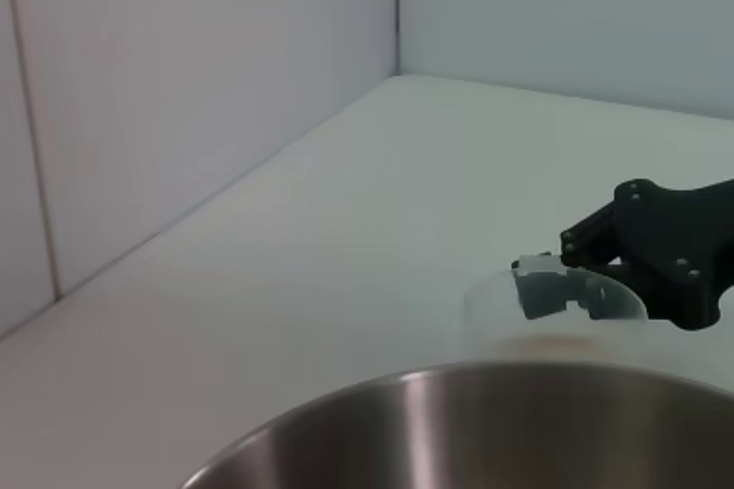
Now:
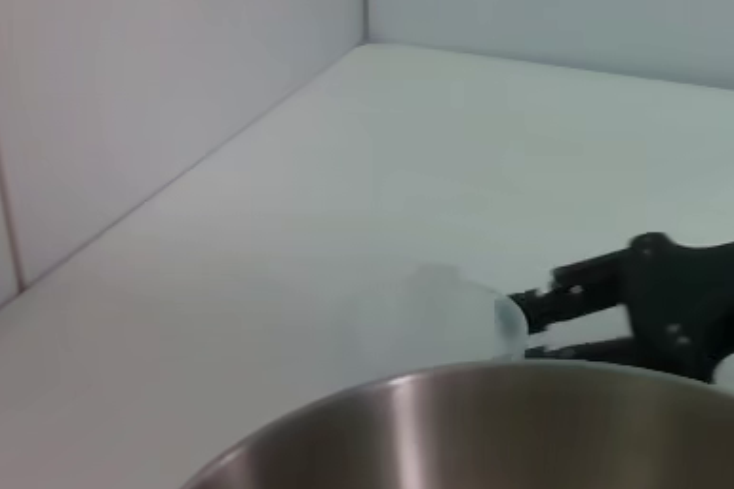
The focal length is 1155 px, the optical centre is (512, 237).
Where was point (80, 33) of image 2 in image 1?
[124, 54]
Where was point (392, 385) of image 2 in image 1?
[405, 380]
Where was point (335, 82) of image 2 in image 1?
[366, 111]
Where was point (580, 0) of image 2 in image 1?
[606, 36]
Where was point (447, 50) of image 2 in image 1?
[476, 82]
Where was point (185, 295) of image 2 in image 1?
[215, 307]
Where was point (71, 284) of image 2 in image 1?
[107, 294]
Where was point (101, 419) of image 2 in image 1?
[131, 419]
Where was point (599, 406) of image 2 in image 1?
[604, 407]
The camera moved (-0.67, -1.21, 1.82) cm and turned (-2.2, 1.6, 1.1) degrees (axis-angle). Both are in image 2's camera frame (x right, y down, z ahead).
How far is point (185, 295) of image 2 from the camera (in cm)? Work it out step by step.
Same point in image 1: (215, 307)
Lens distortion: small
With the camera's turn undone = (215, 307) rotated by (2.2, -1.6, -1.1) degrees = (182, 269)
Disparity in y = 269 - 295 = -26 px
Pixels from centre = 269 - 237 = 32 px
Depth = (focal length * move down - pixels from centre * move ahead) / disparity = (1155 * (-1.21) - 32 * 1.82) / (-26) = (-1397.55 - 58.24) / (-26) = -1455.79 / (-26) = 56.0 cm
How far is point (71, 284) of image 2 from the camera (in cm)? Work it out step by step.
Same point in image 1: (107, 294)
Lens distortion: small
With the camera's turn undone = (107, 294) rotated by (2.2, -1.6, -1.1) degrees = (72, 258)
Disparity in y = 258 - 284 = -26 px
Pixels from centre = 258 - 237 = 21 px
Depth = (focal length * move down - pixels from centre * move ahead) / disparity = (1155 * (-1.21) - 21 * 1.82) / (-26) = (-1397.55 - 38.22) / (-26) = -1435.77 / (-26) = 55.2 cm
